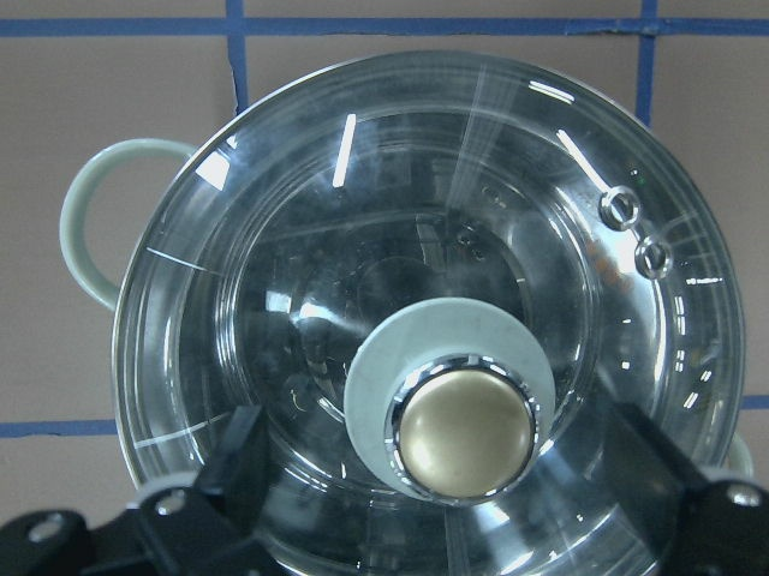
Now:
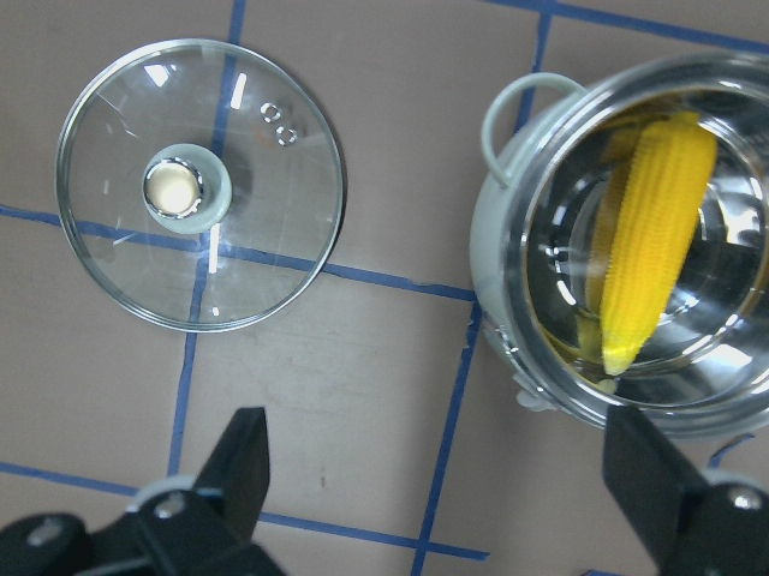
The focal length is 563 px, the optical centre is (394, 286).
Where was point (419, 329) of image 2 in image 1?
hidden
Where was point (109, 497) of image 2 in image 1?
out of view
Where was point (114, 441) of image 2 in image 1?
out of view
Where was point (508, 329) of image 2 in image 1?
hidden
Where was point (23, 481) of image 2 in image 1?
out of view
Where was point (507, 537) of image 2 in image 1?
out of view
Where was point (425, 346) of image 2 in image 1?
hidden
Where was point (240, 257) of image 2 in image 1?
out of view
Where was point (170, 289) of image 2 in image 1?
out of view
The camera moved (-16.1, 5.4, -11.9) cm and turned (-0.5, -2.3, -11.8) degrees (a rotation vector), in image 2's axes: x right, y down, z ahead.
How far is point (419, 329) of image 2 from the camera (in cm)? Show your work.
Same point in image 1: hidden, so can't triangulate
Estimated depth ≈ 48.4 cm
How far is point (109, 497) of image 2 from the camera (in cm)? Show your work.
Same point in image 1: out of view, so can't triangulate
Estimated depth ≈ 51.4 cm
